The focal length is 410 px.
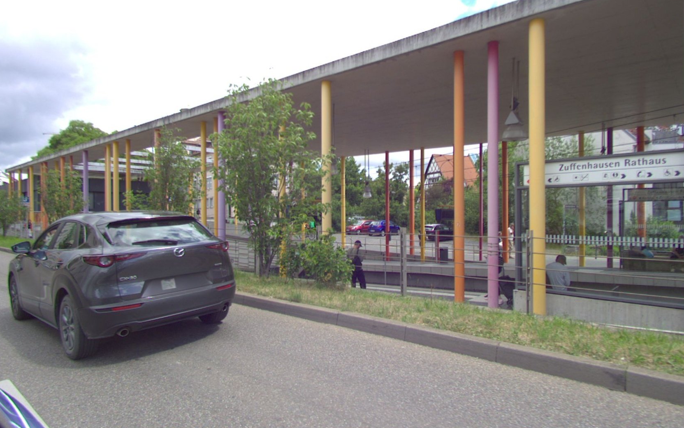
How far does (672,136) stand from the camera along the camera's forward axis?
94.3 ft

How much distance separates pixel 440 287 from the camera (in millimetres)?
20965

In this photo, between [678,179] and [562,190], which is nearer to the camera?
[678,179]

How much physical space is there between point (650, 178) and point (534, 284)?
257cm

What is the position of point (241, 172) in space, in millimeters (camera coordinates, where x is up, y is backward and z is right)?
(816, -8273, -2016)

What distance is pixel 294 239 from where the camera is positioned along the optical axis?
24.0ft

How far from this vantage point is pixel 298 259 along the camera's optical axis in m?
7.25

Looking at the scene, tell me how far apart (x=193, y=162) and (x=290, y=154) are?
3.81 meters

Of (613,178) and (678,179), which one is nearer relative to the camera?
(678,179)

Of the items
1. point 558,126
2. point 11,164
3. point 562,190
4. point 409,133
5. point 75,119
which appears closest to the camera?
point 558,126

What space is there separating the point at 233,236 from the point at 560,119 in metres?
15.7

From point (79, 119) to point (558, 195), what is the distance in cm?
7963

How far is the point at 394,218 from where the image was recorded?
4658cm

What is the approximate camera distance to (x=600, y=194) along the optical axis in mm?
7565

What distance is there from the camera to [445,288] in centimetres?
2022

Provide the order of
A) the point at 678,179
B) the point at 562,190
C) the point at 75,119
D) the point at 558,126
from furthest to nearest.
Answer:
the point at 75,119, the point at 562,190, the point at 558,126, the point at 678,179

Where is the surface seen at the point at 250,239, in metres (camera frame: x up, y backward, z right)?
(-0.28, -4.58, -1.02)

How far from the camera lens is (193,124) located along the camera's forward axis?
18.9 metres

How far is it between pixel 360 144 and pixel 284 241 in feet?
55.3

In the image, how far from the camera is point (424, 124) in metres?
17.7

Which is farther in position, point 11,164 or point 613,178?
point 11,164

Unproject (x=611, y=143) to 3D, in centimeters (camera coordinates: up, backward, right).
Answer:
(292, -1743, 1153)

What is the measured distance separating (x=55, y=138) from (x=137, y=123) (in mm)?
67494
